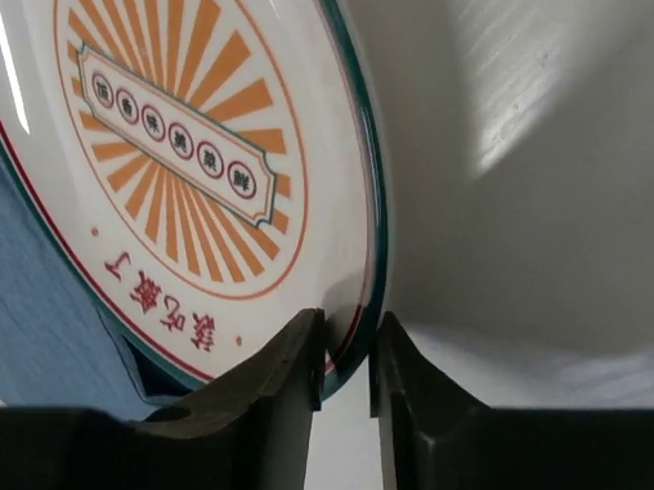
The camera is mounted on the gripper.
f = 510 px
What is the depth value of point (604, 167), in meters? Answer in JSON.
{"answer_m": 0.094}
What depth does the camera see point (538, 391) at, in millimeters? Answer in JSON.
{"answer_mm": 126}
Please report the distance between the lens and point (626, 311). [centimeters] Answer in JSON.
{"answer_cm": 10.3}
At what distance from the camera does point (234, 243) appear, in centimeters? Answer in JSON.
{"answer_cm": 17.1}
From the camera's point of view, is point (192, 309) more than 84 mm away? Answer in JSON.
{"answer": true}
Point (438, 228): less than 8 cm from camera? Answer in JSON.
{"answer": false}
